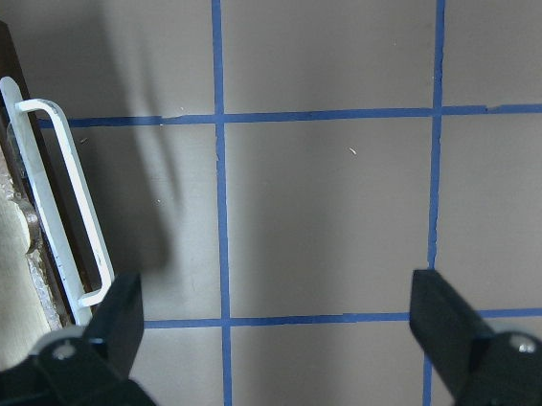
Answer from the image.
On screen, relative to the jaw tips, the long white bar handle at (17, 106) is higher.
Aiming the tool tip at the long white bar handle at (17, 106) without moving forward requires 186 mm to the left and 51 mm up.
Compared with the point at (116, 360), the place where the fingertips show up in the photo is higher.
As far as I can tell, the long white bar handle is 338 mm from the camera.
